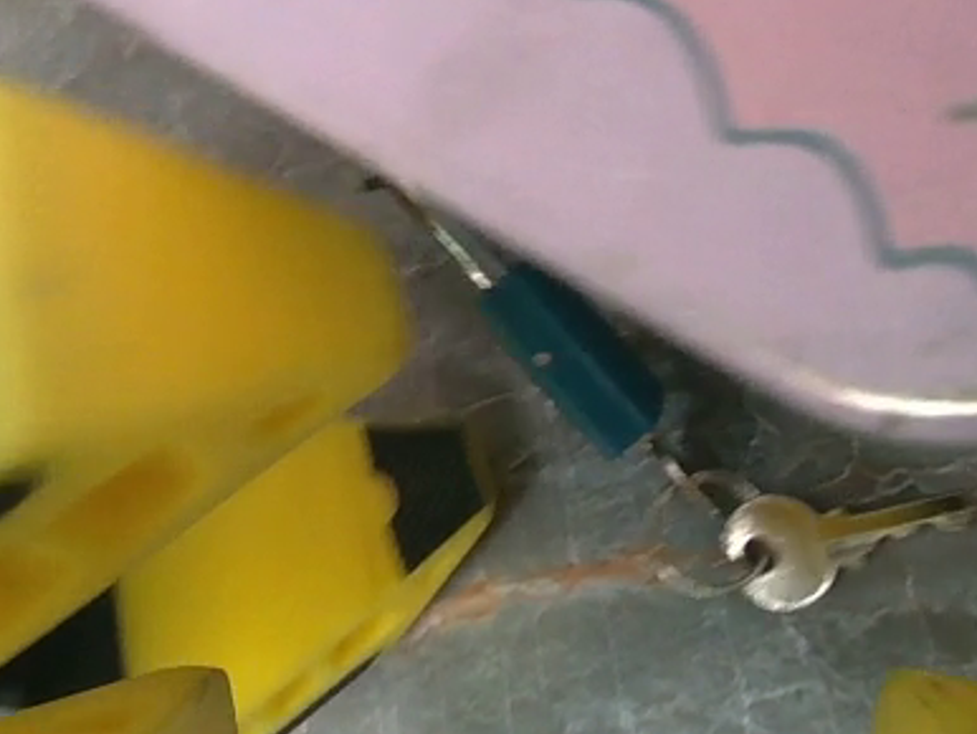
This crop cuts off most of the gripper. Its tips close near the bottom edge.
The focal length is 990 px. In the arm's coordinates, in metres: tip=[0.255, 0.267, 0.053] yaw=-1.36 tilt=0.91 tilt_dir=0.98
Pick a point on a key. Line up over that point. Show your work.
Key: at (816, 542)
Where the gripper would land: (766, 663)
Offset right in the image: about 0.010 m
Offset up in the image: about 0.015 m
Image right, in the arm's axes = (cos(yaw), sin(yaw)) = (cos(-1.36), sin(-1.36)) = (0.209, -0.978)
Image up, in the arm's axes = (-sin(yaw), cos(yaw)) = (0.978, 0.209)
Move = offset right * image right + offset up * image up = 0.010 * (0.209, -0.978) + 0.015 * (0.978, 0.209) = (0.017, -0.007) m
Target = tip + move = (0.255, 0.267) + (0.017, -0.007) = (0.272, 0.260) m
Length of the move = sqrt(0.017^2 + (-0.007)^2) = 0.018 m
Lined up before the move (within 0.02 m)? 0.018 < 0.02, so yes
